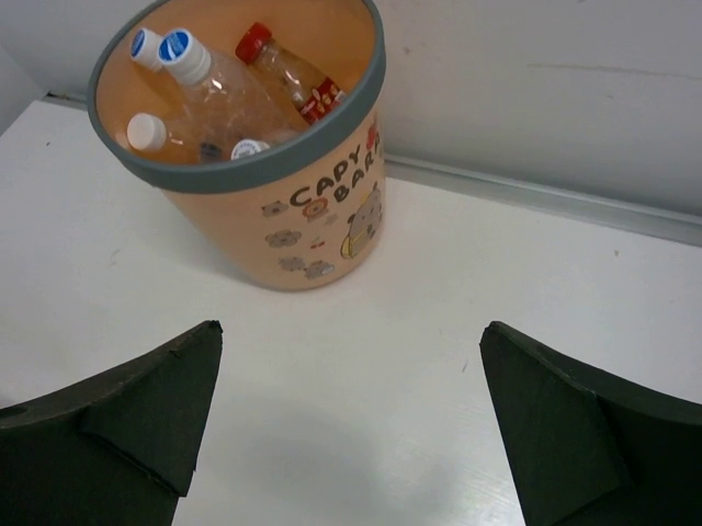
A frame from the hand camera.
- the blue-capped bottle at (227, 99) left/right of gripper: Left
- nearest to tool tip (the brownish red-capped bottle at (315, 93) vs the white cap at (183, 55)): The white cap
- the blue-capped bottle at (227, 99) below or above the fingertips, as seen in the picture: Above
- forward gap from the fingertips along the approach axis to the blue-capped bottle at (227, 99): 24.0 centimetres
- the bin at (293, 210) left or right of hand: Left
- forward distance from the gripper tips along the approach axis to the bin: 18.6 centimetres
